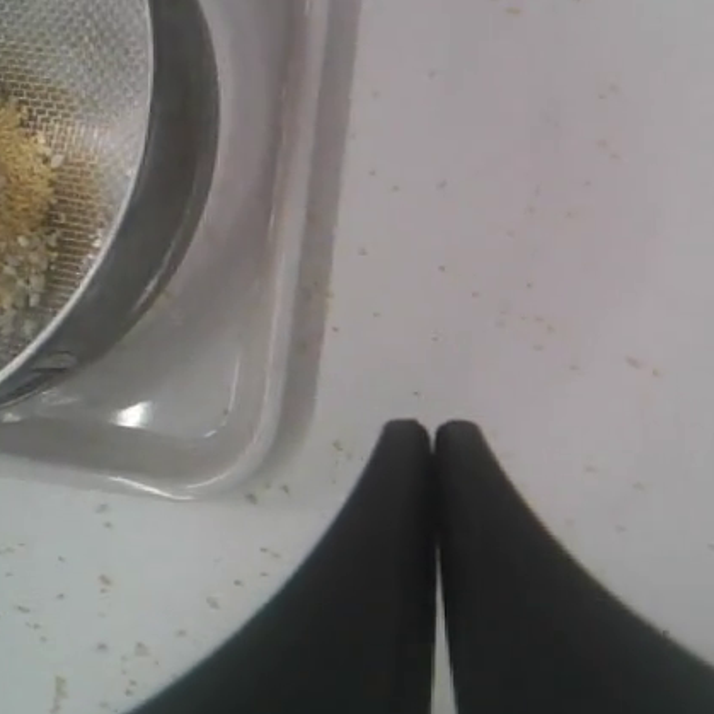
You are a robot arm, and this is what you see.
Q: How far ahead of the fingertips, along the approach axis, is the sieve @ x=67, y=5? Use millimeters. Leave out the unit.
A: 201
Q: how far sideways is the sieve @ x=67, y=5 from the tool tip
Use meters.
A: 0.115 to the left
